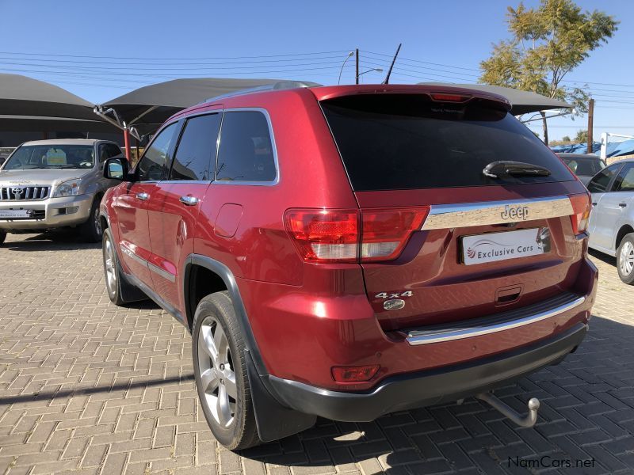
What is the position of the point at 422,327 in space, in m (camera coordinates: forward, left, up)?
(1.97, -0.44, -0.37)

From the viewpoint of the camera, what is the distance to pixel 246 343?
2.15 m

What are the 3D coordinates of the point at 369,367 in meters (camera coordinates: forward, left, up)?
(1.84, -0.20, -0.51)

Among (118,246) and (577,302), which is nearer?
(577,302)

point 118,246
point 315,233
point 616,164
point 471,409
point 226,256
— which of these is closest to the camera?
point 315,233

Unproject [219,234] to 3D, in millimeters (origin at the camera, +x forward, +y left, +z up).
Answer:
(2340, 478, 14)

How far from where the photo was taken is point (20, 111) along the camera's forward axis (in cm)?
1526

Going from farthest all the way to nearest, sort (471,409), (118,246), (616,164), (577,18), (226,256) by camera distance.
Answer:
1. (577,18)
2. (616,164)
3. (118,246)
4. (471,409)
5. (226,256)

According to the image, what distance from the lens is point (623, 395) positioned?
310 centimetres

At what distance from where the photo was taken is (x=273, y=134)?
224 centimetres

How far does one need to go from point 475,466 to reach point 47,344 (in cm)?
351

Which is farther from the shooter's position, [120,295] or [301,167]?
[120,295]

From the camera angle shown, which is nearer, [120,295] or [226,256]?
[226,256]

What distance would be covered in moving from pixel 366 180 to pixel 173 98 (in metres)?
11.2

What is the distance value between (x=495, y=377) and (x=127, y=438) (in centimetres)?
199

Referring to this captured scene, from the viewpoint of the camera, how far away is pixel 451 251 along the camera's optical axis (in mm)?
1992

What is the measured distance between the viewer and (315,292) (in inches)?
72.4

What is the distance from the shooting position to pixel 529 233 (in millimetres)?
2227

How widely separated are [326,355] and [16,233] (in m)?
8.88

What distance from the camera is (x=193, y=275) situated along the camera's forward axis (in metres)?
2.75

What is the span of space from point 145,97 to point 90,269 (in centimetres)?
635

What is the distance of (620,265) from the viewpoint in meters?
6.12

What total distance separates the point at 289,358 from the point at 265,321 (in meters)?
0.19
